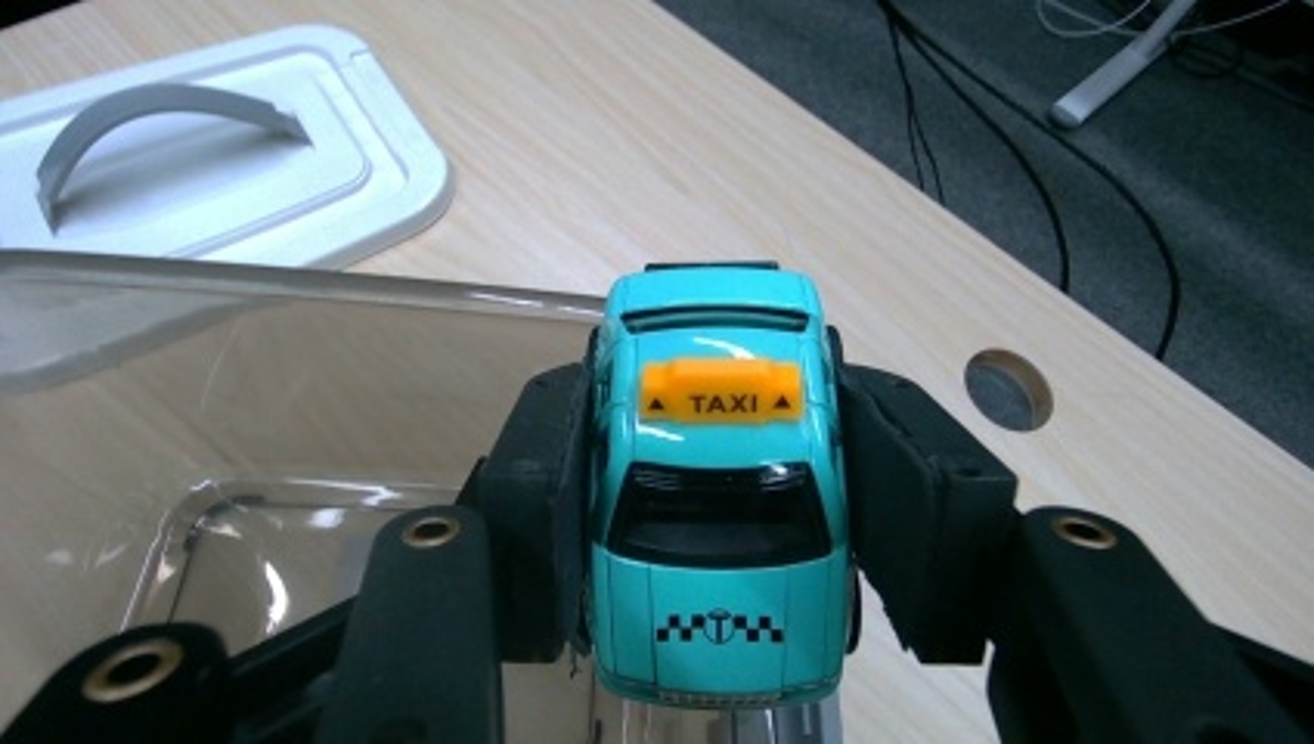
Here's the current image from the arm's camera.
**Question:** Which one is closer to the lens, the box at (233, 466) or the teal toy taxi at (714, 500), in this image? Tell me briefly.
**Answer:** That's the teal toy taxi.

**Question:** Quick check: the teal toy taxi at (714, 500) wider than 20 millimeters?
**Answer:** Yes.

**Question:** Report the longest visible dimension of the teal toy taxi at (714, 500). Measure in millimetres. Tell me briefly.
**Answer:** That's around 60 millimeters.

